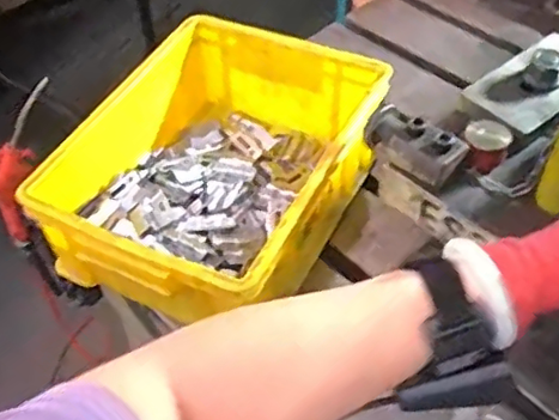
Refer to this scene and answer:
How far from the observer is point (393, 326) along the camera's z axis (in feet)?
1.22

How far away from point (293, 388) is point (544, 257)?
15.6 centimetres

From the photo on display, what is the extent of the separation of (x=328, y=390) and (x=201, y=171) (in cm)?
41.9

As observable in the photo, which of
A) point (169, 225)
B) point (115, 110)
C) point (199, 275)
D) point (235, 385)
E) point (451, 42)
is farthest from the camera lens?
point (451, 42)

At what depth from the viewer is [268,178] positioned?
0.73m

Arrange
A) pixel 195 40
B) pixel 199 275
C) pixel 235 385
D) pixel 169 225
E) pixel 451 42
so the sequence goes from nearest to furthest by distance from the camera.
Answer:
pixel 235 385 → pixel 199 275 → pixel 169 225 → pixel 195 40 → pixel 451 42

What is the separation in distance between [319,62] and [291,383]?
0.50m

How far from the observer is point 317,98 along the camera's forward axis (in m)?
0.84

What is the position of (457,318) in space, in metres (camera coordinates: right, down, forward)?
(0.096, 0.059, 0.374)

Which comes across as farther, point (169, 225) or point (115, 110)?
point (115, 110)

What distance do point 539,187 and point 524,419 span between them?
203 mm

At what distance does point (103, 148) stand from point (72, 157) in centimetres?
4.4

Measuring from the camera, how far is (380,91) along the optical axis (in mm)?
740

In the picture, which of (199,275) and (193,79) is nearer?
(199,275)

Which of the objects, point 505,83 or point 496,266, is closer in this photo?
point 496,266

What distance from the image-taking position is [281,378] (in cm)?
36.7

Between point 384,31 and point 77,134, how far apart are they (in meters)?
0.55

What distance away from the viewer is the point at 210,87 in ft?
2.95

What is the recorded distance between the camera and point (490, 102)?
0.68 m

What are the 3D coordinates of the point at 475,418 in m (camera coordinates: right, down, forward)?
(0.173, 0.184, 0.612)

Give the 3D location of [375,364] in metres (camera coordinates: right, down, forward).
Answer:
(0.052, 0.083, 0.372)

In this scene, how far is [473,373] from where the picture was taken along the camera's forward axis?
0.41m

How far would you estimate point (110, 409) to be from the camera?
12.70 inches
